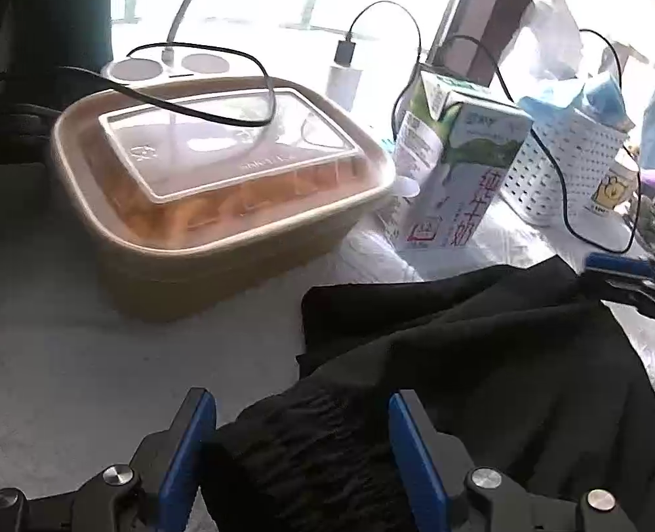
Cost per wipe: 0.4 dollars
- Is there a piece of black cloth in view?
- Yes, there is.
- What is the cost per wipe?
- The cost per wipe is 0.4 dollars.
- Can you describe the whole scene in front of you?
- A pale tabletop holds a tan food container with a clear lid on the left and a white and green carton near a white perforated basket on the right. Black cables run across the back in front of bright light, and a dark cloth is spread across the front. Blue-and-black gripper fingers reach in from the bottom edge.
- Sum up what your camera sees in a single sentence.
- A lidded tan food container, a drink carton, a white perforated basket and a piece of black fabric sit on a pale surface, with blue-and-black gripper parts in the foreground.
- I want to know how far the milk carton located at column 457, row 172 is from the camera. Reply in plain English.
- The camera sees the milk carton located at column 457, row 172 at a depth of 22.1 centimeters.
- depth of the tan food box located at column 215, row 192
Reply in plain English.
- From the viewpoint of this photo, the tan food box located at column 215, row 192 is 15.2 centimeters away.
